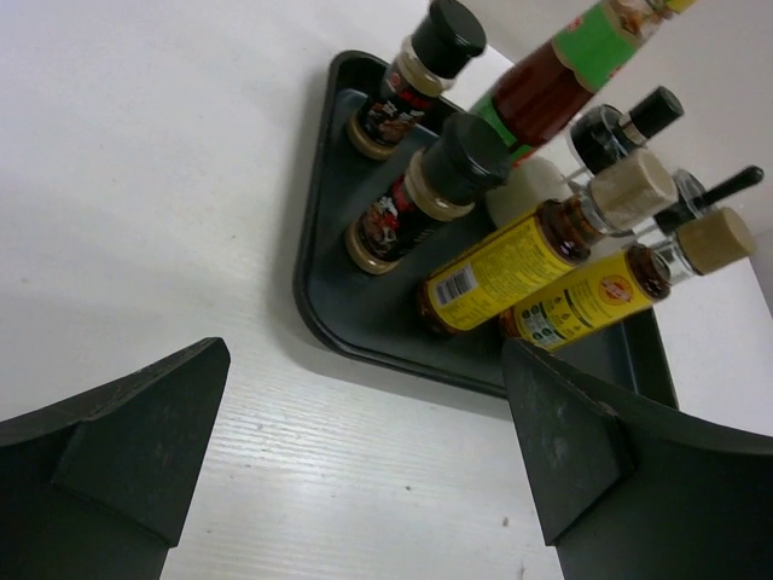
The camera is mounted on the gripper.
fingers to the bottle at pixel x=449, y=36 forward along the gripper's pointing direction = 19.2 centimetres
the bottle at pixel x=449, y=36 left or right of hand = right
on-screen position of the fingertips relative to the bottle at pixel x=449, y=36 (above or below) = below
